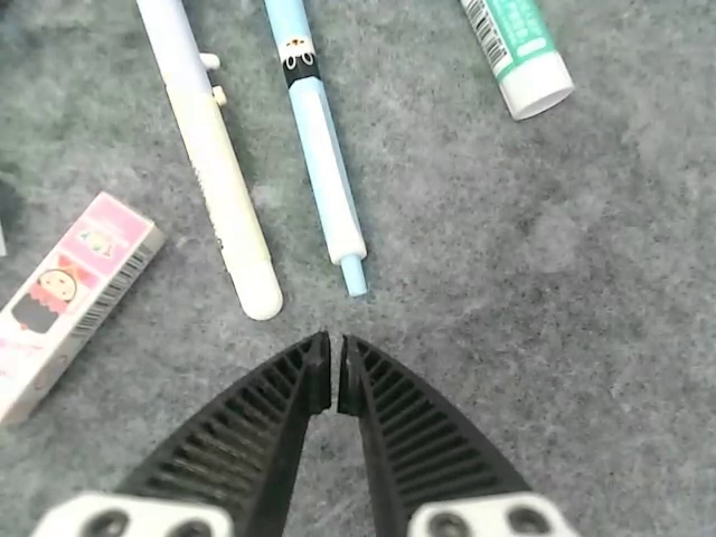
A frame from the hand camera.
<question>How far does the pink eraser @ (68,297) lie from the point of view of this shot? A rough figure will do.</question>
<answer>About 0.12 metres.</answer>
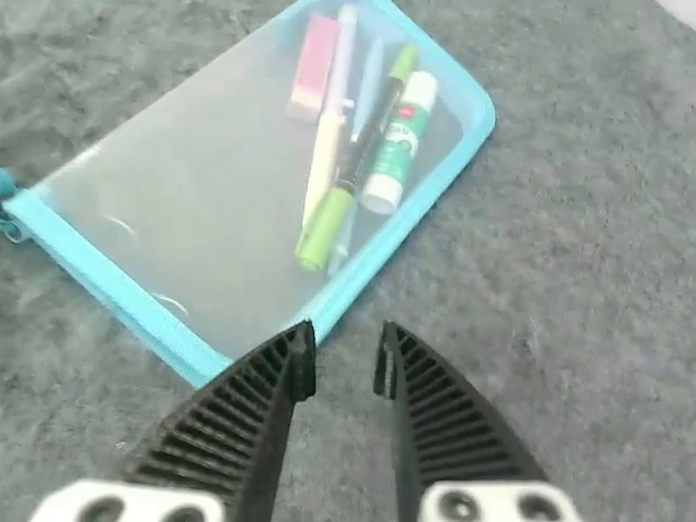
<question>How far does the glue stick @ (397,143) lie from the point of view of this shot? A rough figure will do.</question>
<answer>About 0.27 metres.</answer>
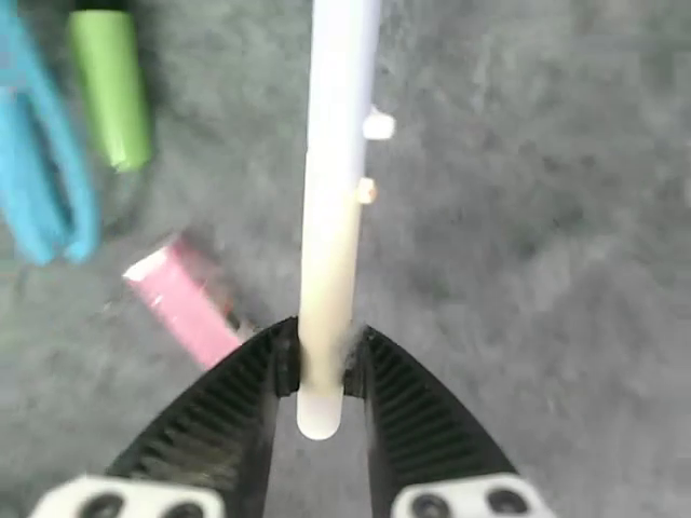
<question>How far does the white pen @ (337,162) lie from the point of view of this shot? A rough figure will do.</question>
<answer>About 0.10 metres.</answer>
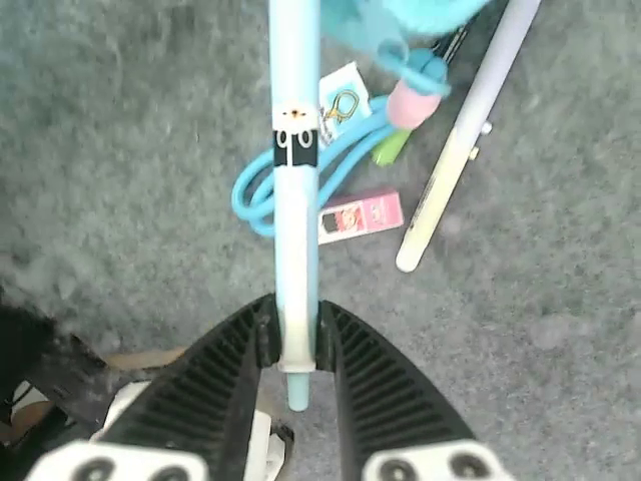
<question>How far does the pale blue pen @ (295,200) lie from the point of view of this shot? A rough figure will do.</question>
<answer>About 0.12 metres.</answer>
